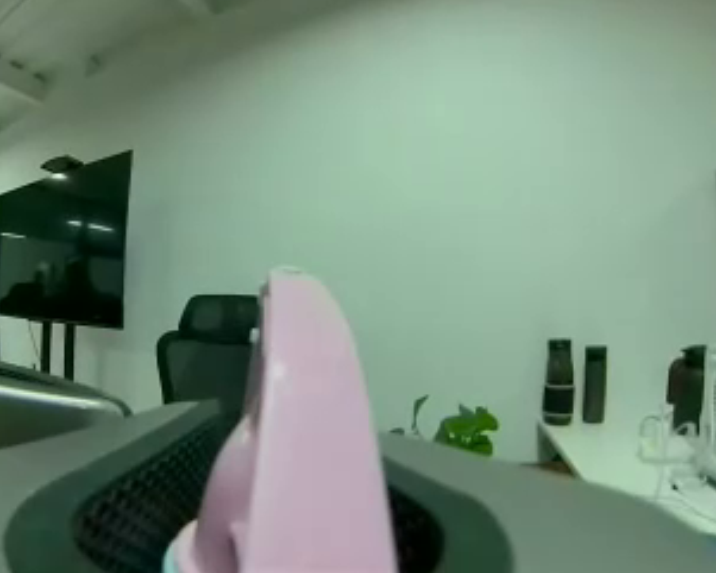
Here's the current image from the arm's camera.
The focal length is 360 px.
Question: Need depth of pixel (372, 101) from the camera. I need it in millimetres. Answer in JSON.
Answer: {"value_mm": 1267}

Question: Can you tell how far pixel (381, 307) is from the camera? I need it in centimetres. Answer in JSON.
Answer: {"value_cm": 124.0}

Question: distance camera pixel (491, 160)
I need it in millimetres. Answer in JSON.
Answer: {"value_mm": 1170}

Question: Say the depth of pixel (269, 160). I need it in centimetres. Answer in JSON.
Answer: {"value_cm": 135.7}

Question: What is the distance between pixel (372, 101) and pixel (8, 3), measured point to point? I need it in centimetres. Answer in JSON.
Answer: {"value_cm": 228.3}

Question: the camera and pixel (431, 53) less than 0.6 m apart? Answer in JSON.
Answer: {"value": false}

